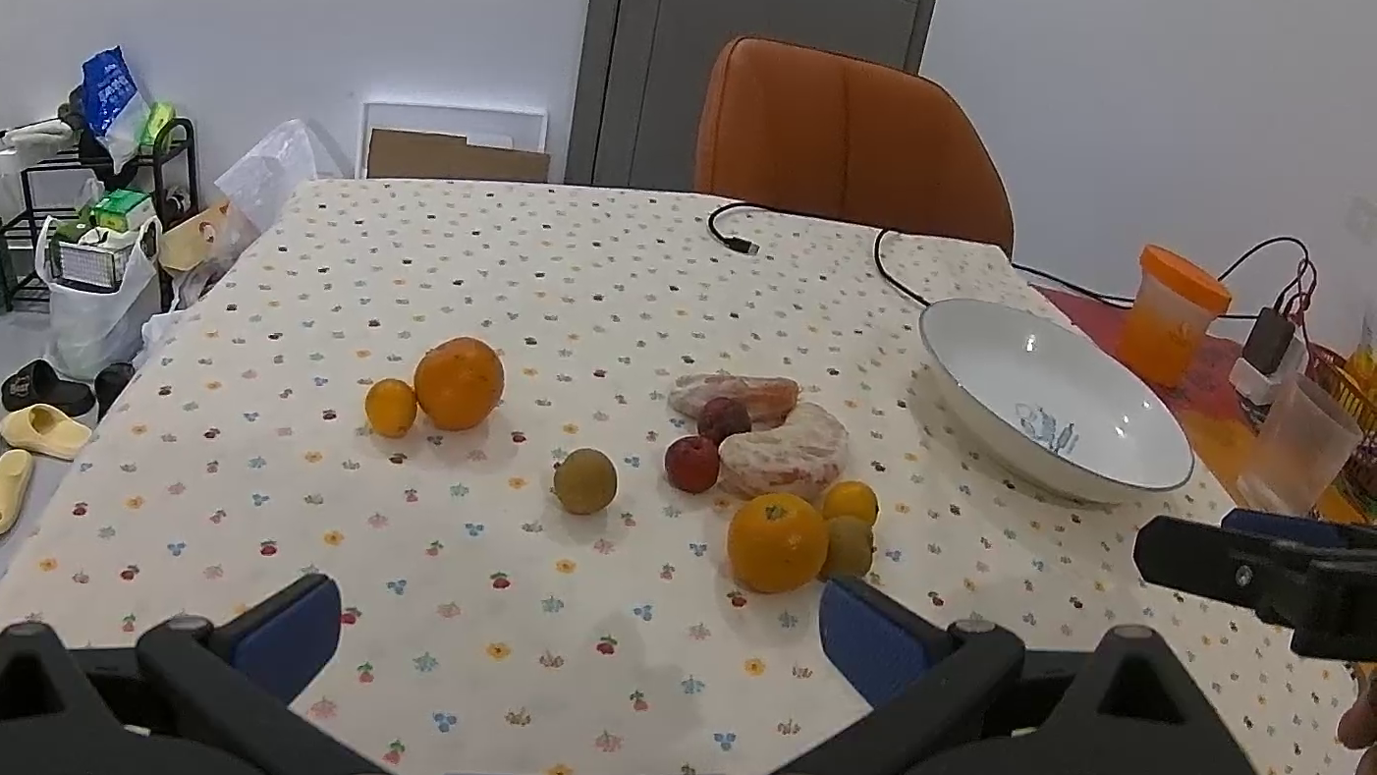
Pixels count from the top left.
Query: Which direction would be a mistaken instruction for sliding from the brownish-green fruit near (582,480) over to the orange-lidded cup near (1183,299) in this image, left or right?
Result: left
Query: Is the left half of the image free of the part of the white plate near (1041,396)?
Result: yes
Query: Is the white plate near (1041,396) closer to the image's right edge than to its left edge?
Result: yes
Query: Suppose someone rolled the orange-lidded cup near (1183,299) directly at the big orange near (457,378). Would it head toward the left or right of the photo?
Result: left
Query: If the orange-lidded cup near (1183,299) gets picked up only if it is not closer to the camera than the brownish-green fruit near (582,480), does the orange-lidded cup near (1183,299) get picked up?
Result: yes
